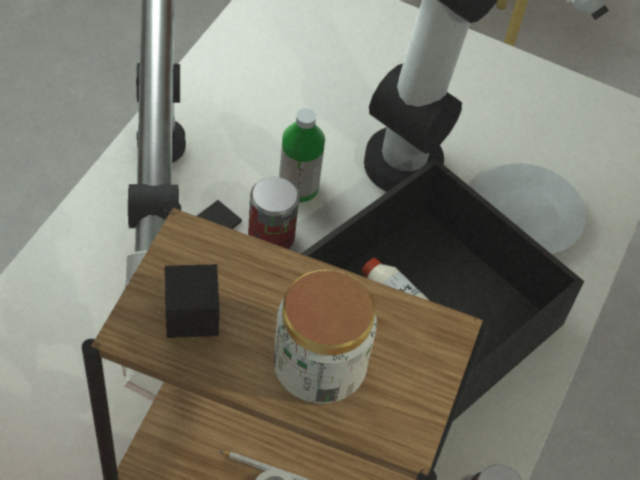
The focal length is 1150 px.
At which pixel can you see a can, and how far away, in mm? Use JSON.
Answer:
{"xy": [274, 211], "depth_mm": 1696}

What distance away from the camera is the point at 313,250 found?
1.648 meters

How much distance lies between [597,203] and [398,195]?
1.240 feet

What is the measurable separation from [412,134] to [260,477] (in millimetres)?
704

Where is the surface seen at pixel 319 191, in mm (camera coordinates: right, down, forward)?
(-1, -79, 1866)

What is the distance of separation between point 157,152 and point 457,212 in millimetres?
501

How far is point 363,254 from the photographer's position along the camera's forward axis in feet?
5.888

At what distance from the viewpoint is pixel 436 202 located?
1.817 metres

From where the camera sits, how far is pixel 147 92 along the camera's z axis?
1.594 m

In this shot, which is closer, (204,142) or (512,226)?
(512,226)

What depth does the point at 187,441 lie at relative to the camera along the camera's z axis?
1266 mm

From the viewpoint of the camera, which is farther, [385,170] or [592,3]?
[592,3]

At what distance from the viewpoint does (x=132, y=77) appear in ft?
9.757

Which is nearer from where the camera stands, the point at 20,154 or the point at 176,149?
the point at 176,149

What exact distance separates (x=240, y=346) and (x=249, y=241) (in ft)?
0.379

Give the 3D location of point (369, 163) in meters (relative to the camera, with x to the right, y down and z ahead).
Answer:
(0.081, -0.125, 1.867)

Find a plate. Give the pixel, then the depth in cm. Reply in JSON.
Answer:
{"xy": [536, 203], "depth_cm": 188.4}

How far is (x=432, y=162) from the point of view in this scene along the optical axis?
176.4cm

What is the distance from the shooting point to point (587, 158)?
1.957 meters
